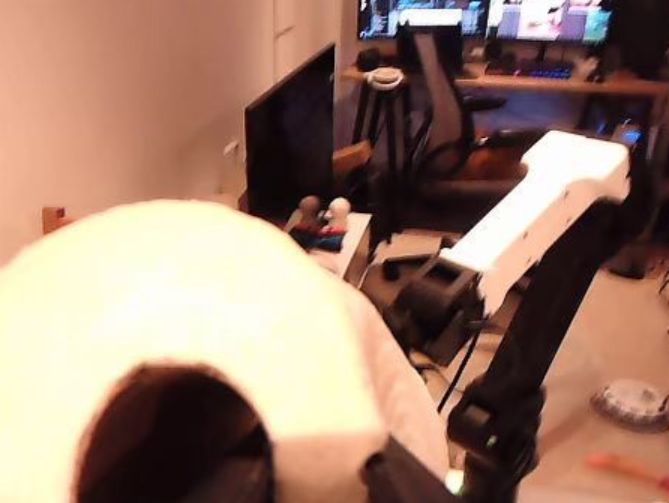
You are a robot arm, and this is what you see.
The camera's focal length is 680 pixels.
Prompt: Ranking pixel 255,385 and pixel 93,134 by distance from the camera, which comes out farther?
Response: Pixel 93,134 is farther.

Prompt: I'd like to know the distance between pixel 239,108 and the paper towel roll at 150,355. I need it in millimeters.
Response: Roughly 2152 millimeters.

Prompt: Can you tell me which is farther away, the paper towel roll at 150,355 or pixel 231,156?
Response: Pixel 231,156 is further.

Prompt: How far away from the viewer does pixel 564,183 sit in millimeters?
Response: About 620 millimeters.

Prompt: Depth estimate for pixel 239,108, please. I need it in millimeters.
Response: It's about 2174 millimeters away.

